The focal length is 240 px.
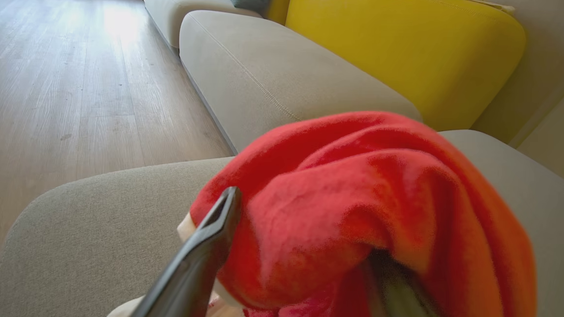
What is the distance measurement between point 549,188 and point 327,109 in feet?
1.603

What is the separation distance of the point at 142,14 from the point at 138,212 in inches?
97.20

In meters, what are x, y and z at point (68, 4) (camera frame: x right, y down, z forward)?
(-1.735, -1.256, 1.896)

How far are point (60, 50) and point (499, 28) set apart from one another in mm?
1892

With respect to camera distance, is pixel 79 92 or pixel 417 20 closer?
pixel 417 20

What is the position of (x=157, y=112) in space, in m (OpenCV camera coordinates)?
(-0.516, -0.189, 1.012)

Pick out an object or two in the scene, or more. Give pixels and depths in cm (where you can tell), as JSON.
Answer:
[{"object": "seat", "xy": [96, 212], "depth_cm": 25.2}, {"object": "red garment", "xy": [365, 197]}, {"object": "yellow backrest", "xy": [405, 41], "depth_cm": 77.3}]

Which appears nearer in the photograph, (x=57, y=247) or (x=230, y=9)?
(x=57, y=247)

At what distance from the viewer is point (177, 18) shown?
4.003 feet

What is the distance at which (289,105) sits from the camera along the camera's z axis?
0.569 metres

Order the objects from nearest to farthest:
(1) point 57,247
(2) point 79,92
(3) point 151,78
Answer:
(1) point 57,247 < (2) point 79,92 < (3) point 151,78

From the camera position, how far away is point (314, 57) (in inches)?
32.95

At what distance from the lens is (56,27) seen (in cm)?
149.1

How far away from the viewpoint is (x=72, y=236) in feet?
0.759

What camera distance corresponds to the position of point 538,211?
39.8 centimetres

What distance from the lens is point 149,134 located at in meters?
0.898

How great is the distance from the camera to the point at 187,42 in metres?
1.074

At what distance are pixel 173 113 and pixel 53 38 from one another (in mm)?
1045
